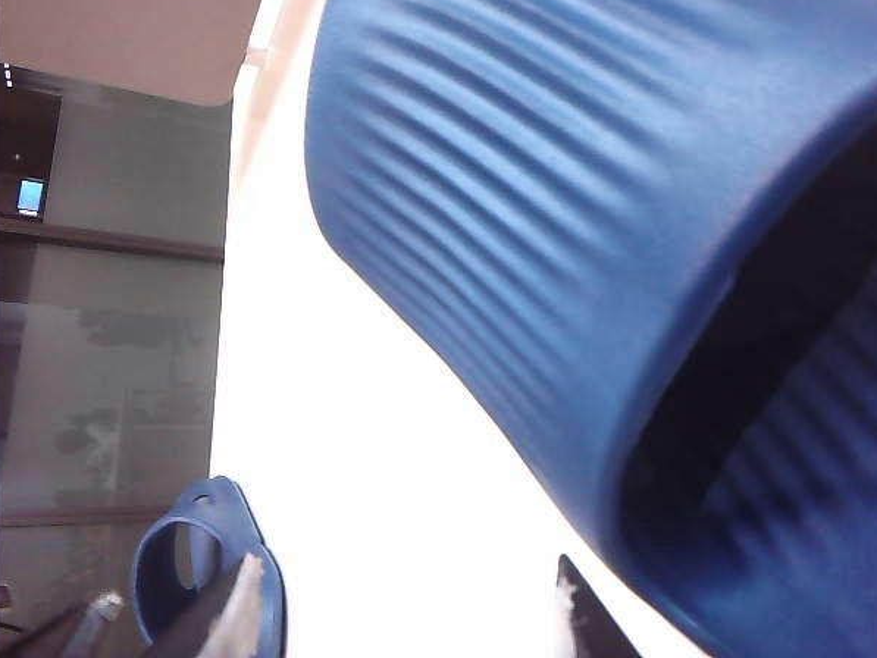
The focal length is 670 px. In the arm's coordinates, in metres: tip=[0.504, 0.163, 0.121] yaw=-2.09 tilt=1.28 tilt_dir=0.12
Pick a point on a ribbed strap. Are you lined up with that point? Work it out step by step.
Ribbed strap: pixel (610, 247)
Where the gripper would land if lowered vertically: (600, 563)
Gap right in the picture ~ 0.033 m
Gap up in the picture ~ 0.039 m
Picture right, in the arm's axes = (cos(yaw), sin(yaw)) = (cos(-2.09), sin(-2.09)) = (-0.496, -0.868)
Picture up, in the arm's axes = (-sin(yaw), cos(yaw)) = (0.868, -0.496)
Move = gap right * picture right + gap up * picture up = 0.033 * (-0.496, -0.868) + 0.039 * (0.868, -0.496) = (0.017, -0.048) m
New position = tip + move = (0.504, 0.163) + (0.017, -0.048) = (0.521, 0.115) m
Length of the move = sqrt(0.017**2 + (-0.048)**2) = 0.051 m
Lined up (within 0.02 m)? 0.051 >= 0.02, so no
